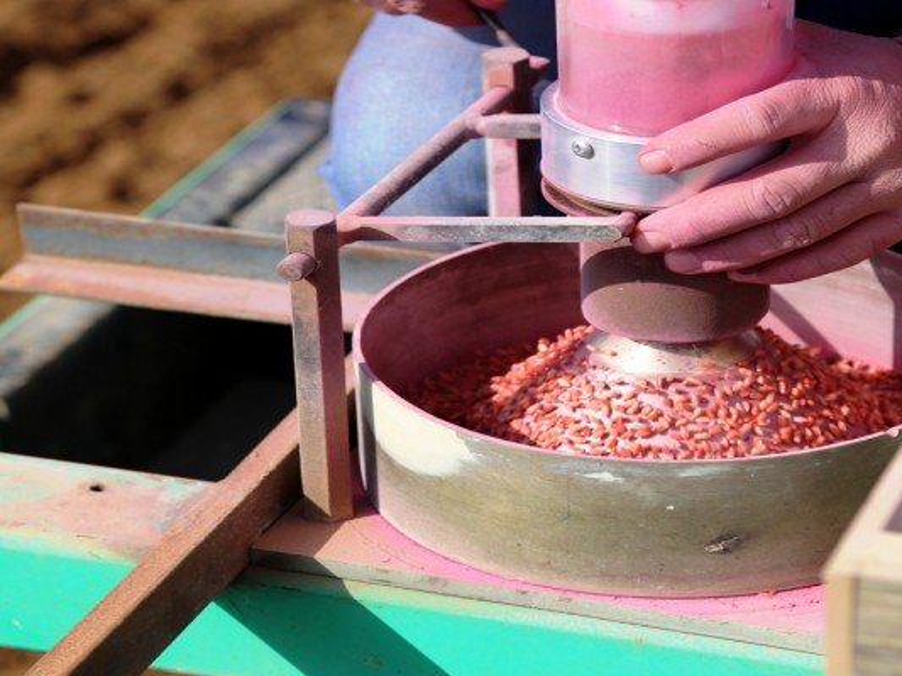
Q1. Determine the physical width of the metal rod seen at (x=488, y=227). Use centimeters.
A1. 0.9 cm

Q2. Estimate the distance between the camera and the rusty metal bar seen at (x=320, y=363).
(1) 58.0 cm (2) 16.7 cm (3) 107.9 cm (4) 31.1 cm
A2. 3

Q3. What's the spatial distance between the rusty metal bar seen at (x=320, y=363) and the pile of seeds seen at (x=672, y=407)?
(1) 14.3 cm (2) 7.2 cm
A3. 1

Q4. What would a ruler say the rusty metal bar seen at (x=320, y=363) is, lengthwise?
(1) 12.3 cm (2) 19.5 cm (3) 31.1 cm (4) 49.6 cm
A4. 1

